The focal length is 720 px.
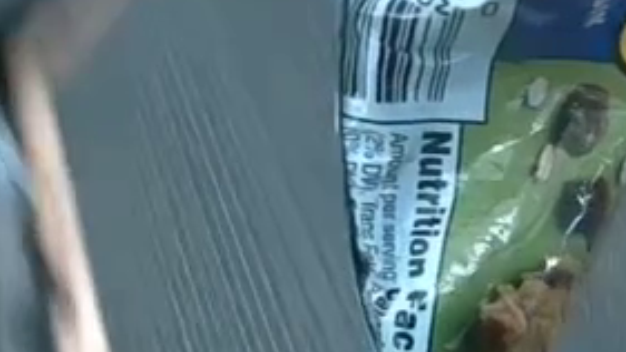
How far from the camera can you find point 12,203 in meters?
0.492

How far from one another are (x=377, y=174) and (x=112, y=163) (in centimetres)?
37.2

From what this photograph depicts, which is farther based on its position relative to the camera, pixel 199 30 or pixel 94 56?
pixel 94 56

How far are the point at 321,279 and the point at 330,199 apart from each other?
0.035 meters

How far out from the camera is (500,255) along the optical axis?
0.076 metres

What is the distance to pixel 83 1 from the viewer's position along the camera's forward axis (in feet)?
1.656

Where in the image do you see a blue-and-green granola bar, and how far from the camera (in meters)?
(509, 125), 0.079 meters

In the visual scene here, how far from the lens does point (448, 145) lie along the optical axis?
7.9 centimetres

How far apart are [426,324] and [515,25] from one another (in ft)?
0.110

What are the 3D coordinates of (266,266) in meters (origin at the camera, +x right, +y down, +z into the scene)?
(-0.021, 0.042, 0.330)

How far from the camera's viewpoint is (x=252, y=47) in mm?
378

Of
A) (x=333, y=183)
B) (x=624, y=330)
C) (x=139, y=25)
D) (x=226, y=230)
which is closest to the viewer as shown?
(x=624, y=330)

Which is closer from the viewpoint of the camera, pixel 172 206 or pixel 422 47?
pixel 422 47

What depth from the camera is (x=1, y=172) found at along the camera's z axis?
513 mm

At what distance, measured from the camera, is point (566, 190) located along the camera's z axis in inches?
3.06

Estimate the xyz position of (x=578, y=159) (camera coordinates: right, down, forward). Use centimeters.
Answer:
(2.9, -0.2, 7.8)

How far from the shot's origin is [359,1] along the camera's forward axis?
0.083 metres

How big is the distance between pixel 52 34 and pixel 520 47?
0.491 m
